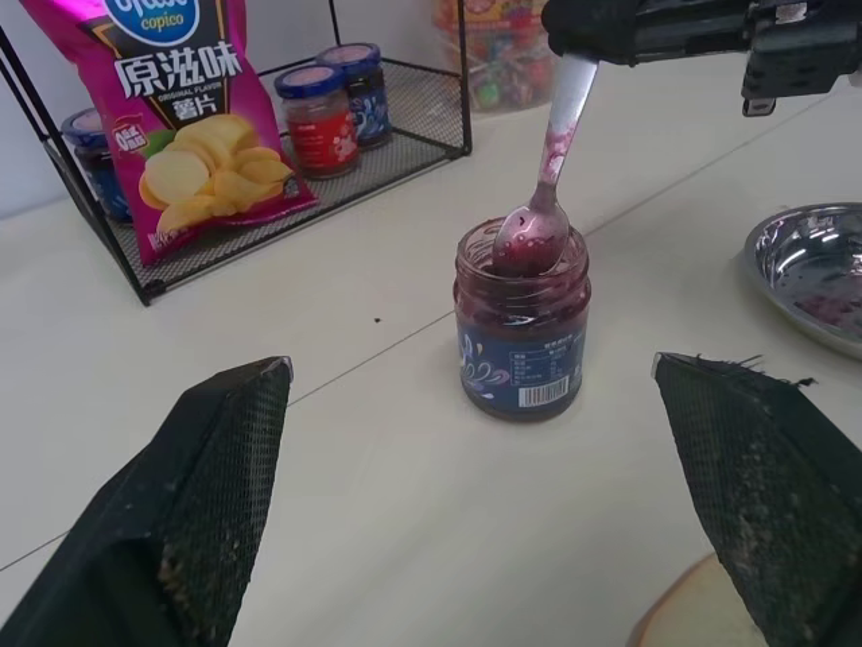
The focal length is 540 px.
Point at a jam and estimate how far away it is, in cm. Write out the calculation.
Position in the image: (521, 326)
Edge pixels: (455, 313), (585, 328)
Apparent span = sqrt((585 - 455)^2 + (328 - 313)^2) = 131 px
Physical span: about 5.4 cm
Depth = focal length * physical span / apparent span = 540 * 5.4 / 131 = 22.3 cm
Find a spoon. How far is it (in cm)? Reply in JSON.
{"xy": [531, 241], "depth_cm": 20.7}
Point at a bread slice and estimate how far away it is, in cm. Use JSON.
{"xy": [702, 612], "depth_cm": 16.0}
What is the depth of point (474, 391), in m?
0.24
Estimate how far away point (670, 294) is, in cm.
30.1
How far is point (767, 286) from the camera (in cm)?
26.5
